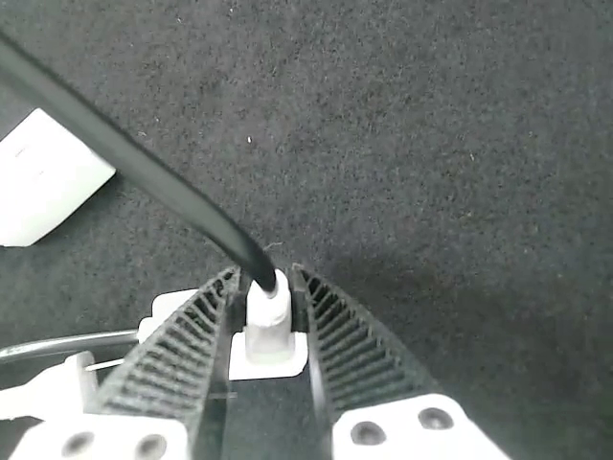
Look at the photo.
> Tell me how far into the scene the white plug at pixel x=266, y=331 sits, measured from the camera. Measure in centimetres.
It's roughly 11.6 centimetres from the lens.
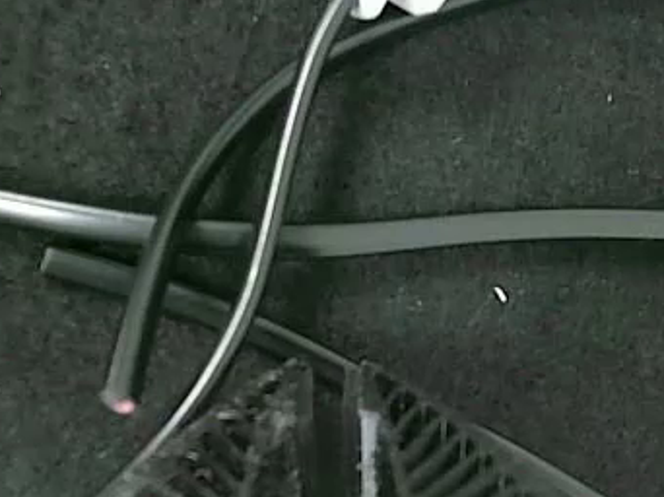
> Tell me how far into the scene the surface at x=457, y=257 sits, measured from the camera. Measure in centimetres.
It's roughly 13.6 centimetres from the lens.
